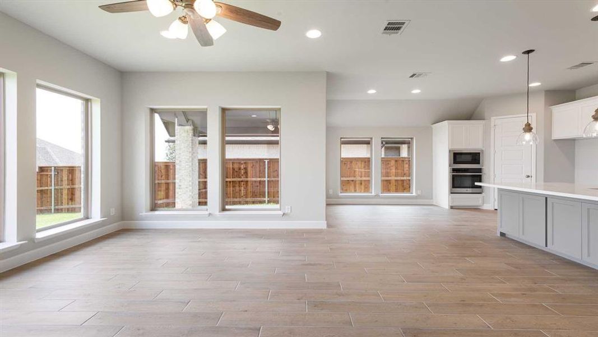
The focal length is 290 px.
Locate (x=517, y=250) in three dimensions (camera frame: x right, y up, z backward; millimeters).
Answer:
(2848, -1073, -3852)

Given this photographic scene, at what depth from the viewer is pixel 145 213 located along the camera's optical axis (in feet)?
16.8

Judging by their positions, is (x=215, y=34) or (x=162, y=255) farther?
(x=162, y=255)

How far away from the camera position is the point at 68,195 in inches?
167

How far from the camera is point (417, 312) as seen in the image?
88.5 inches

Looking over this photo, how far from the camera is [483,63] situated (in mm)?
4676

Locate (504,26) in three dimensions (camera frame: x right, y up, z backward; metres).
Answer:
(2.38, 1.65, -3.43)

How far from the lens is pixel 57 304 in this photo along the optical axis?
238 centimetres

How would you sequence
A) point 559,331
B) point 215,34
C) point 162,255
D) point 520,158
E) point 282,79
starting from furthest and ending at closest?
point 520,158, point 282,79, point 162,255, point 215,34, point 559,331

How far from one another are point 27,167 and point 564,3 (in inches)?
238

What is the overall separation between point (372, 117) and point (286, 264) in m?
5.87

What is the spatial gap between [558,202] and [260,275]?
358cm

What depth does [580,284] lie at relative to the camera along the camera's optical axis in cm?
277

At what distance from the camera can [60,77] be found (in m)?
3.85

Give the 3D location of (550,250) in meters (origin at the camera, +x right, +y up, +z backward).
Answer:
(3.14, -1.02, -3.68)

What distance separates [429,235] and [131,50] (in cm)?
524

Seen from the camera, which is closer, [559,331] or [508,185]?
[559,331]

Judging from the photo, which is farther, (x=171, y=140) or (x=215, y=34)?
(x=171, y=140)

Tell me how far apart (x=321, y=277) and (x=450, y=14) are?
10.1 feet

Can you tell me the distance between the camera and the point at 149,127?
17.3 ft

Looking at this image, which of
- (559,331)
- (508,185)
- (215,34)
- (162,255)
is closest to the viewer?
(559,331)

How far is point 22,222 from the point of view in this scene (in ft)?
11.0

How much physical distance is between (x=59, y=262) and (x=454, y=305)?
4.11 m
